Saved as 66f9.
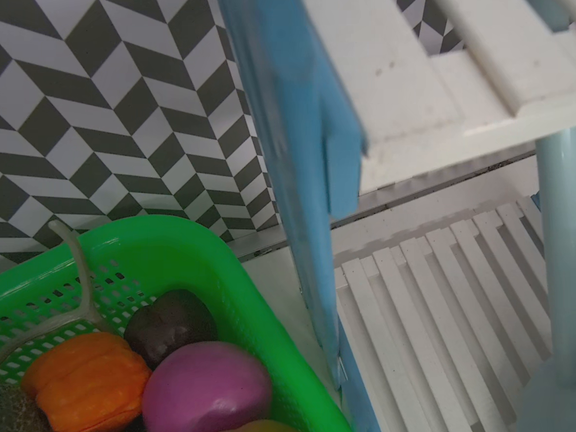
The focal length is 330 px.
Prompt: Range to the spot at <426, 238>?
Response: 330 mm

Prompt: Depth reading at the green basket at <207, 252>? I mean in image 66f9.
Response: 263 mm

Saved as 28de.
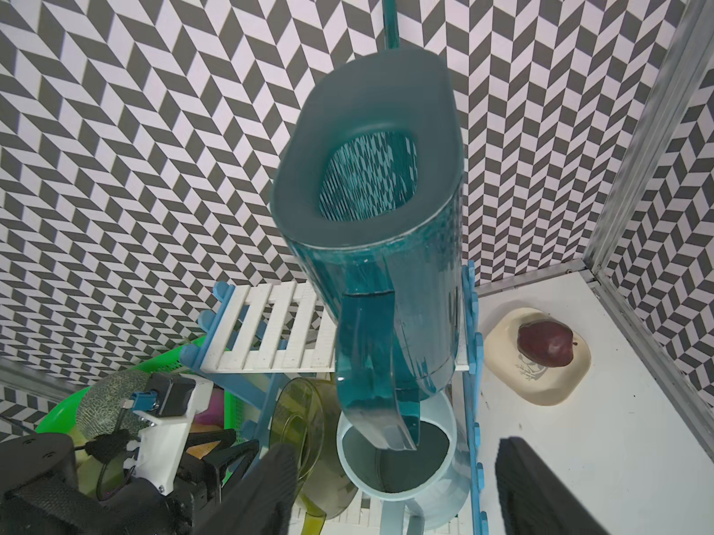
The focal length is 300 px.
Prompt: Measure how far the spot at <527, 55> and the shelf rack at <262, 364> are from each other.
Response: 414 mm

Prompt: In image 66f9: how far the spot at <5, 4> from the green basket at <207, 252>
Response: 150 mm

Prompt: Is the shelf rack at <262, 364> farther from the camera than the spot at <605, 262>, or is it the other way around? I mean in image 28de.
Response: the spot at <605, 262>

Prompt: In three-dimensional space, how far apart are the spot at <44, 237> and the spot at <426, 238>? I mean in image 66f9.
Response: 333 mm

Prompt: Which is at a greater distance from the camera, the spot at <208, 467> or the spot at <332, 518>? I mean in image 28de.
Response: the spot at <332, 518>

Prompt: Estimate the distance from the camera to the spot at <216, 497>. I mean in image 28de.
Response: 298 mm

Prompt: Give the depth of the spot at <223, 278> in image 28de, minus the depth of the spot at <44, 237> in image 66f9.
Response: 207 mm

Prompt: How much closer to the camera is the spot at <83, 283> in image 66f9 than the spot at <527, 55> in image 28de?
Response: 60 mm

